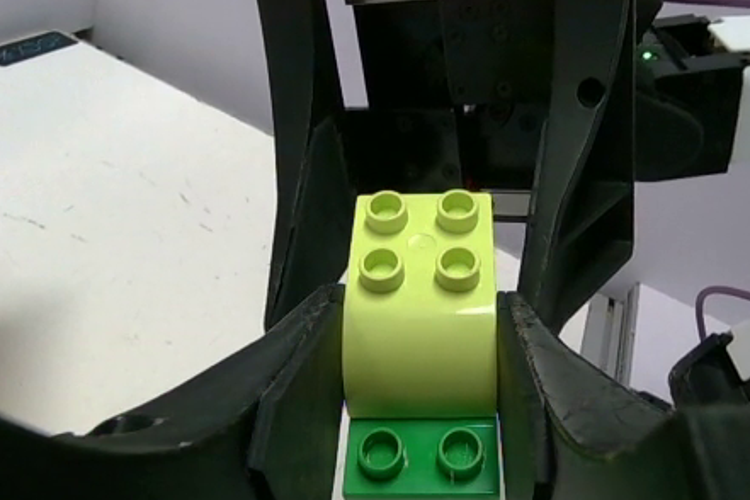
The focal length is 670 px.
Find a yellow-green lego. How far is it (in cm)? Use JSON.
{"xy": [419, 317], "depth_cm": 13.5}
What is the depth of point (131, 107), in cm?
71.1
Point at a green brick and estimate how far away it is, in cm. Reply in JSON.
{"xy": [381, 482], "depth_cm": 13.0}
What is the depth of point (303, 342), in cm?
10.9
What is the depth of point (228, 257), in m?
0.59
